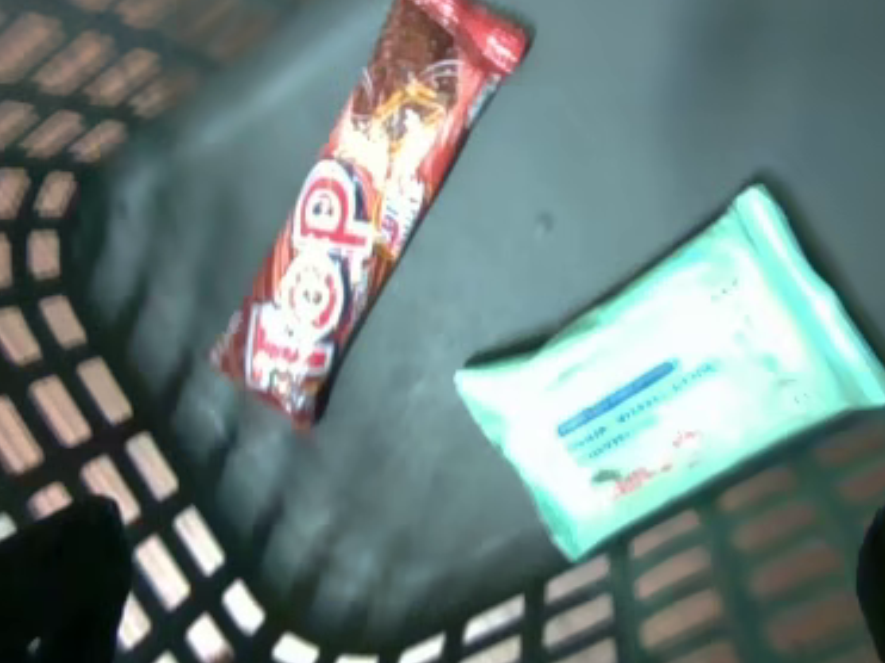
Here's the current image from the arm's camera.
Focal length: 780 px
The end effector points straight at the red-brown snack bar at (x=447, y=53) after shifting 14 mm to the left and 20 mm up.
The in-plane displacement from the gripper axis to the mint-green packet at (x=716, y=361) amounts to 78 mm to the right and 72 mm down.
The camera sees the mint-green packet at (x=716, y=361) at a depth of 264 mm.
